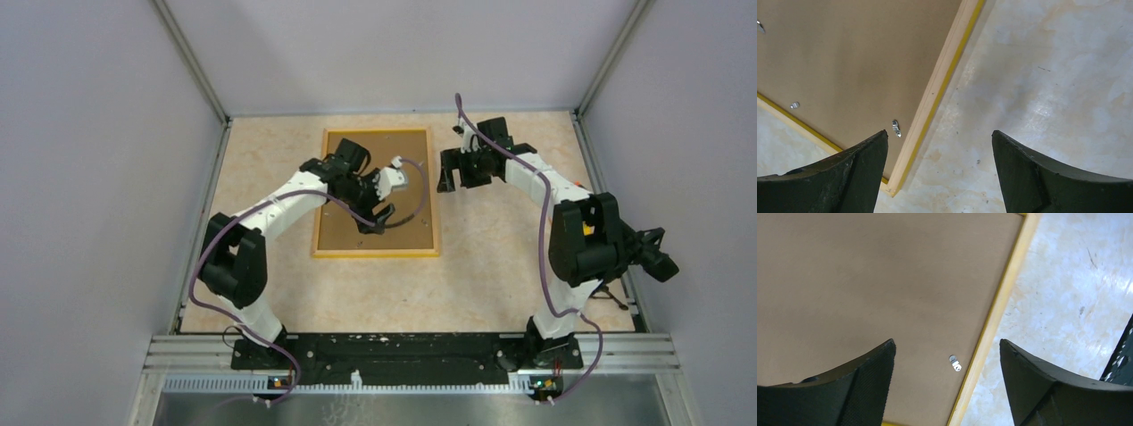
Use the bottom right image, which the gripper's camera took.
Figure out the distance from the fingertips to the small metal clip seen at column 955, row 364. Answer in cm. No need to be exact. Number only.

11

